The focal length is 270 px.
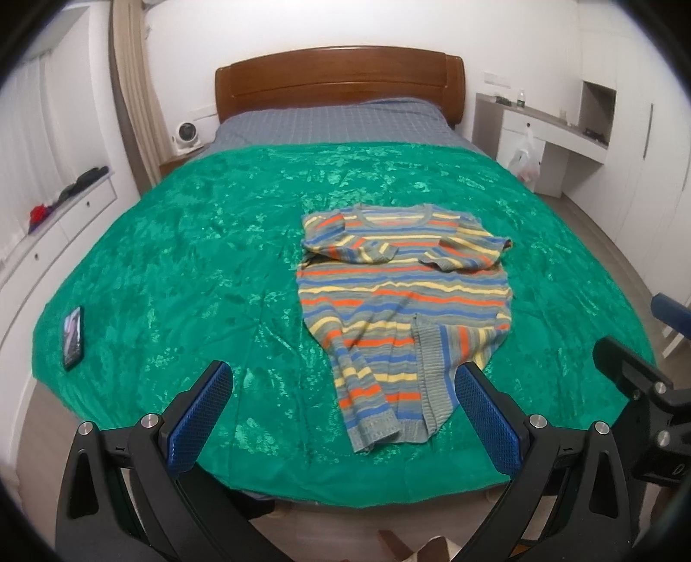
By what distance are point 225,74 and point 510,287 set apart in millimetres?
2195

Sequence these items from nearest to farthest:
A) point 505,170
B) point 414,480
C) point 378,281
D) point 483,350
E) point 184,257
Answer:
point 414,480, point 483,350, point 378,281, point 184,257, point 505,170

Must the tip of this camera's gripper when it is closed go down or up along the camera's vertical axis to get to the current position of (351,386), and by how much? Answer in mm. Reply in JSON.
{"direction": "down", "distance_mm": 77}

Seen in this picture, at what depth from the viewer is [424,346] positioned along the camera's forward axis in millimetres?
311

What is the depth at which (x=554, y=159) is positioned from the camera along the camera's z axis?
160.6 cm

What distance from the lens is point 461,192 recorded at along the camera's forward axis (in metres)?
0.66

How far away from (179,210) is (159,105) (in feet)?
6.61

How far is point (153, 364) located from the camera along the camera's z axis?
1.002 feet

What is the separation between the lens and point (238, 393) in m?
0.29

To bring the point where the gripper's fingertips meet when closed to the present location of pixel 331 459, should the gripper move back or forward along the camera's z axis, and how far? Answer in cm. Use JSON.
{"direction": "forward", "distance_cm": 11.2}

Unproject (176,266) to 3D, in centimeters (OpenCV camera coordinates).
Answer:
(-34.2, -4.1, 47.0)

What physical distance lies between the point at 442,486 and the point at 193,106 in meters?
2.61

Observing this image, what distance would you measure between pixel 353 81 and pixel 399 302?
5.725 ft

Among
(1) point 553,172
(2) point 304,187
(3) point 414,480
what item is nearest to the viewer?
(3) point 414,480

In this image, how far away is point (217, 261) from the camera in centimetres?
47.4

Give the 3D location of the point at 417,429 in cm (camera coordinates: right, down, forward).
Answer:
(8.2, 15.8, 25.6)

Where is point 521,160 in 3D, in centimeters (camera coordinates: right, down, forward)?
(113.7, -80.6, 128.3)

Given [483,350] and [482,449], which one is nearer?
[482,449]

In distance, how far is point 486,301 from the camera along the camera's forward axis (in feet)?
1.19

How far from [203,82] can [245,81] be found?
0.46 m

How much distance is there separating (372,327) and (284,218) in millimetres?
356

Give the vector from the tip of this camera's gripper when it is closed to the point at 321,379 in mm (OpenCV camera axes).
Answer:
(-26, 76, 173)

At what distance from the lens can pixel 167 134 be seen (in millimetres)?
1729

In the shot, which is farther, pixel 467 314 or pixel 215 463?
pixel 467 314

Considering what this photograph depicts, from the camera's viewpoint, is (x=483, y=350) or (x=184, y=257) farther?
(x=184, y=257)

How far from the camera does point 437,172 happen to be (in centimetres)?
77.3

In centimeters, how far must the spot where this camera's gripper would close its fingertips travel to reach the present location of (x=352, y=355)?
19.3
